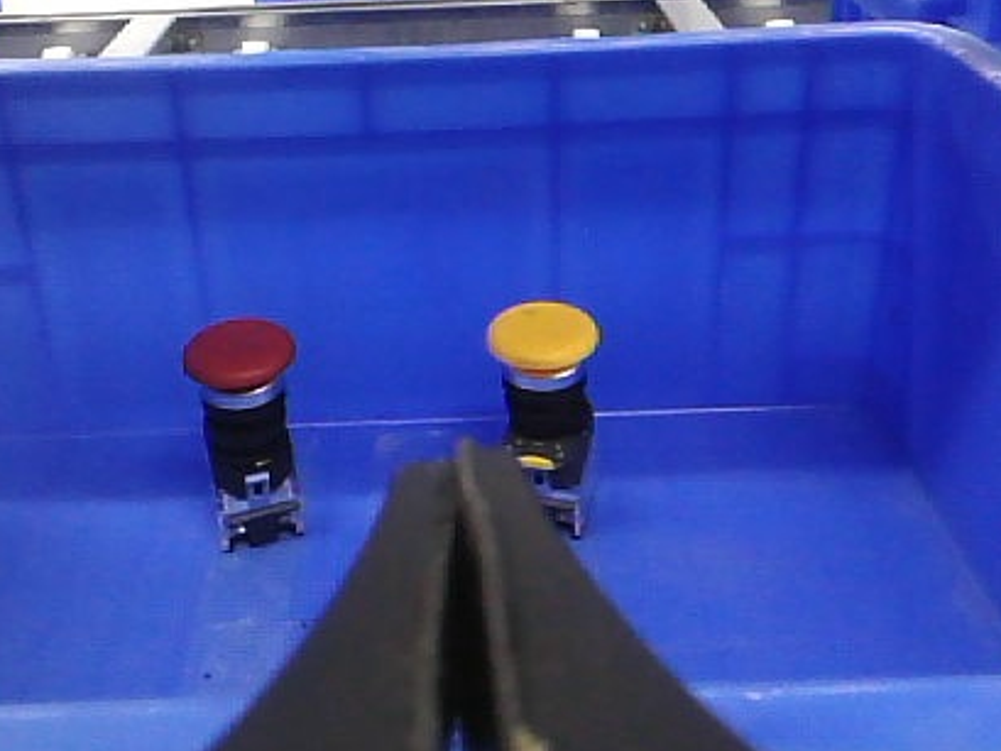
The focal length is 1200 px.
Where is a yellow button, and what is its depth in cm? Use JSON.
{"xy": [542, 338], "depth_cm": 41.0}
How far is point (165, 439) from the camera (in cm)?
49.6
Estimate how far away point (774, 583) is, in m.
0.411
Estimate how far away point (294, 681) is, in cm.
7.7
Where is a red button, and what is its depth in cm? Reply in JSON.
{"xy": [241, 360], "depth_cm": 41.1}
